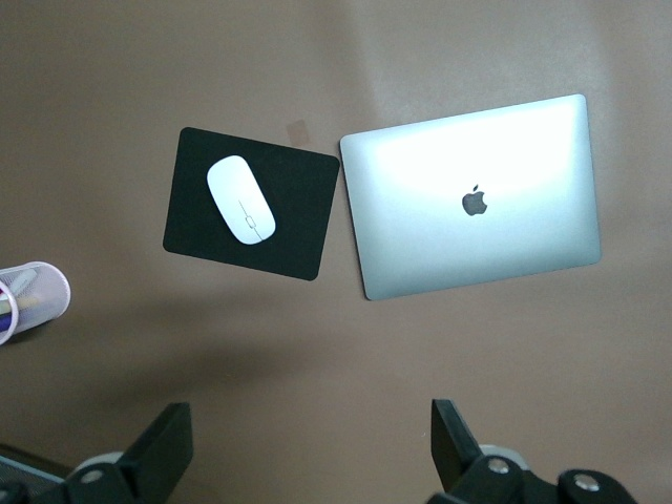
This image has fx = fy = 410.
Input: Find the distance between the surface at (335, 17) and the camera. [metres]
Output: 0.491
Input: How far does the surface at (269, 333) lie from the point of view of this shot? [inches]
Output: 21.4
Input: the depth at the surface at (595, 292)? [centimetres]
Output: 52.5
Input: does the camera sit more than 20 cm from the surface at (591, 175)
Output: Yep
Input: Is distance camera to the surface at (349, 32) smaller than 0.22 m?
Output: Nope
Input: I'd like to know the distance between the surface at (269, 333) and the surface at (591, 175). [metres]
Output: 0.457
